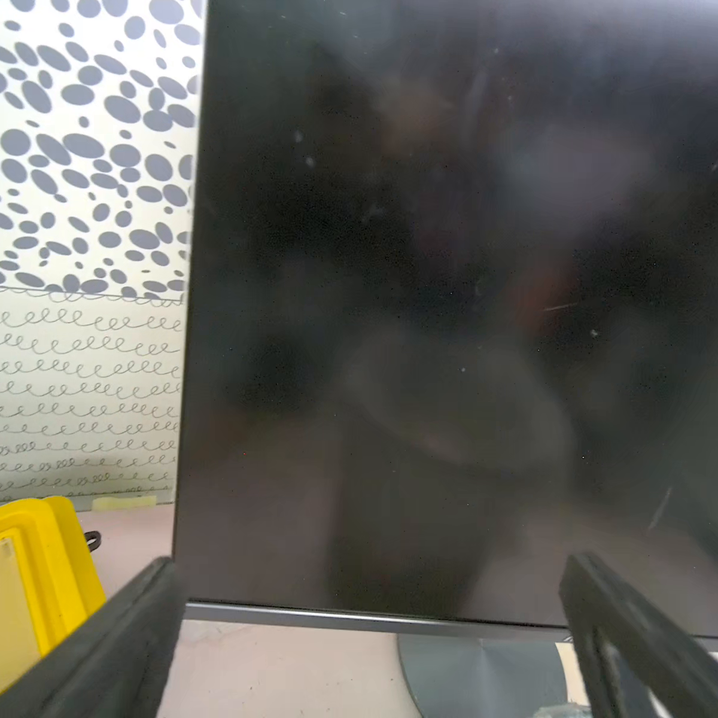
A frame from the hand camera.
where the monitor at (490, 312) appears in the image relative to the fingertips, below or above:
above
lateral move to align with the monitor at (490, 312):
5.1 cm right
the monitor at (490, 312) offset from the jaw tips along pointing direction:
10.2 cm
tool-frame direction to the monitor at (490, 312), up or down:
up
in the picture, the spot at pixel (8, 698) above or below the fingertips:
below
